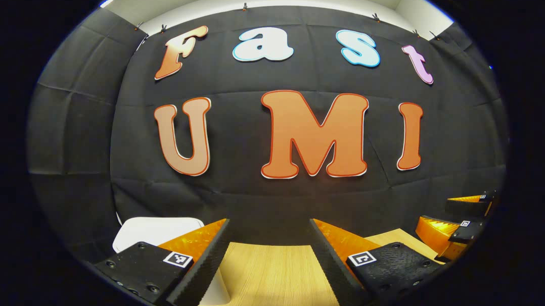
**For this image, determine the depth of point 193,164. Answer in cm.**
60.9

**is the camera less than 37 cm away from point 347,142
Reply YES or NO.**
NO

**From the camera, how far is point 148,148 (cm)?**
60.7

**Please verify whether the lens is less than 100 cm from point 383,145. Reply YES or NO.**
YES

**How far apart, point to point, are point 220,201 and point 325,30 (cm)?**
100.7

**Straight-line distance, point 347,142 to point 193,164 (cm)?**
61.4

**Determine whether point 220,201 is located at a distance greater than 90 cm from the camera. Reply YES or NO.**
NO

